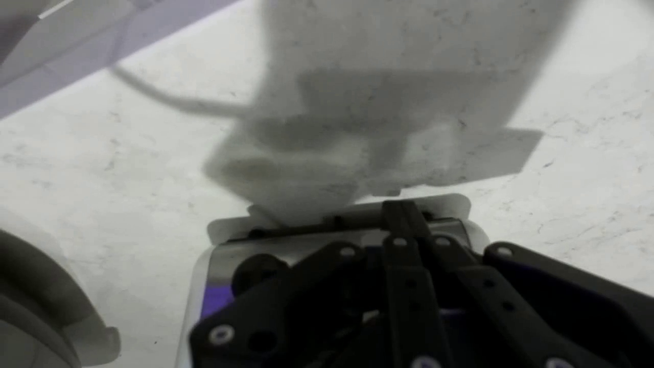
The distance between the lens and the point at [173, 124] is 156 mm.
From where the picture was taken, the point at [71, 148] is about 165 mm away.
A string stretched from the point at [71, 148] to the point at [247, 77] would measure 90 mm.
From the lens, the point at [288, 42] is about 128 mm away.
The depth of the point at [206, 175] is 183 mm.
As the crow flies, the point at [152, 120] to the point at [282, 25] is 70 mm.
